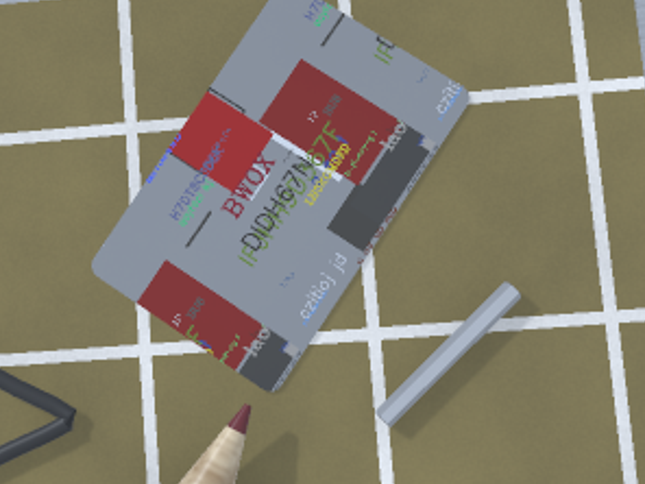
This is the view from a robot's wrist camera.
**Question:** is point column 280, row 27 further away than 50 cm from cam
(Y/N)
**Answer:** N.

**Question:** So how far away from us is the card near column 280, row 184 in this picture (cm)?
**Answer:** 23.8 cm.

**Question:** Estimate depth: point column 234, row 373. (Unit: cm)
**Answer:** 23.4 cm.

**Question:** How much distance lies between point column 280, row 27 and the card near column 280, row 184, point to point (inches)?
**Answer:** 1.5 in.

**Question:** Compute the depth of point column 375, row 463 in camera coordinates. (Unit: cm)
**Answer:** 23.3 cm.

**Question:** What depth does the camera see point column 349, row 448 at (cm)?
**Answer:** 23.3 cm.

